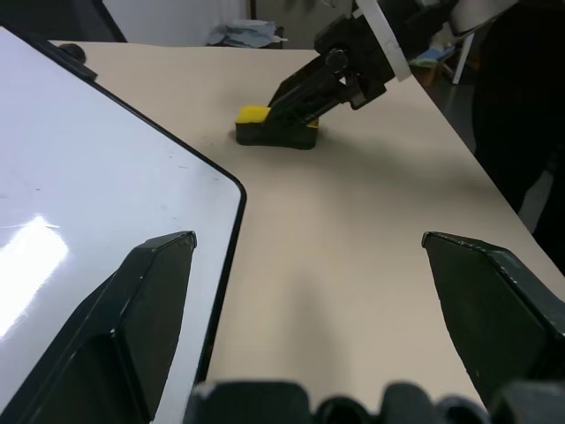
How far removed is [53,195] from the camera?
137 mm

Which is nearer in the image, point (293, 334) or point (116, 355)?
point (116, 355)

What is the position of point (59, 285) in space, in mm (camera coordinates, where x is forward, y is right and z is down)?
(119, -77, 25)

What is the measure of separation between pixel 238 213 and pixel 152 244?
0.421ft

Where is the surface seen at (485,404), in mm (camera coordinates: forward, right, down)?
(73, 44, 40)

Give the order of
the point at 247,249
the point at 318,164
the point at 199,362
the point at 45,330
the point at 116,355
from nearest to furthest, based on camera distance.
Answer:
the point at 116,355 < the point at 45,330 < the point at 199,362 < the point at 247,249 < the point at 318,164

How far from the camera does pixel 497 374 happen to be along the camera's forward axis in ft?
0.228

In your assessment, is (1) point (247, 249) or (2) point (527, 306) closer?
(2) point (527, 306)

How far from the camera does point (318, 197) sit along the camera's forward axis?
254mm

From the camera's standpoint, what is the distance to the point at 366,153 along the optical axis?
305 millimetres

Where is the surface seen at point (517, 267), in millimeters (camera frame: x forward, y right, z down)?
(70, 49, 11)

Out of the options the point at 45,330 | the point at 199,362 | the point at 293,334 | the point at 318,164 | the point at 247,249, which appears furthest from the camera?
the point at 318,164

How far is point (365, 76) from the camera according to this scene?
0.248 metres

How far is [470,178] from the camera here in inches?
11.22

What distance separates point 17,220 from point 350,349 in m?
0.147

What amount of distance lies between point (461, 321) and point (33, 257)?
135mm

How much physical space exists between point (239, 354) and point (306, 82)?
195mm

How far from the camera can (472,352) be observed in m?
0.077

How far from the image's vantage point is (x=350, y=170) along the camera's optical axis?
0.284m

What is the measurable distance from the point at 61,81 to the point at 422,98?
1.285ft

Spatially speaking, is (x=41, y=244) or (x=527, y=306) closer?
(x=527, y=306)

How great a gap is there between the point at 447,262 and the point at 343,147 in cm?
23.3

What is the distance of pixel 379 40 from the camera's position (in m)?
0.226
